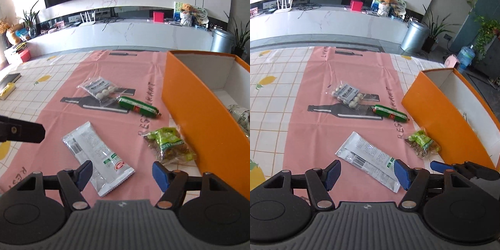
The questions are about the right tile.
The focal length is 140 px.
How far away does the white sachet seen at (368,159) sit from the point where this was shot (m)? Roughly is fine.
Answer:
Relative to the camera, the white sachet seen at (368,159) sits at a depth of 0.26m.
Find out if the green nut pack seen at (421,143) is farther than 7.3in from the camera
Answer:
Yes.
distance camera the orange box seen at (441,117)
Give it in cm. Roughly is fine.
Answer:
From the lens, the orange box seen at (441,117) is about 29cm away.
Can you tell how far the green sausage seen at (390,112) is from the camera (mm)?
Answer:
From where the picture was taken, the green sausage seen at (390,112) is about 329mm away.
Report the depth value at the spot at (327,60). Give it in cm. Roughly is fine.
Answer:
The camera is separated from the spot at (327,60) by 41cm.
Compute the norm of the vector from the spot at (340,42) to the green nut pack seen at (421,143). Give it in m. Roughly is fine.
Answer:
Going straight from the spot at (340,42) to the green nut pack seen at (421,143) covers 1.41m.
